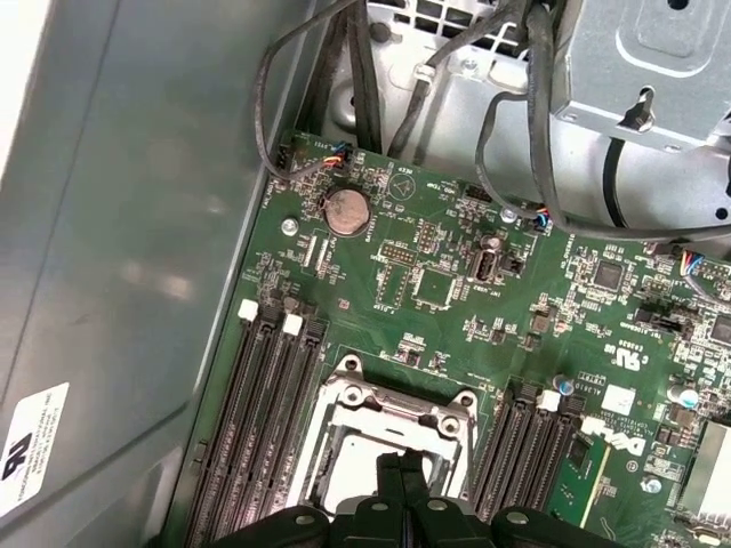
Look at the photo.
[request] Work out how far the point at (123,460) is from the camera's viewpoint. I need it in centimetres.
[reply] ~15.5 centimetres
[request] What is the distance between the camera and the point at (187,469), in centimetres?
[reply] ~21.5 centimetres
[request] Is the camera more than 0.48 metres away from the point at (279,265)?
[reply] No
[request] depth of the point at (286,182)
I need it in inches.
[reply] ~8.3 inches
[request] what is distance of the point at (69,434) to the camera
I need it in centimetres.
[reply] ~11.9 centimetres
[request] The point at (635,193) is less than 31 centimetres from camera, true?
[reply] Yes
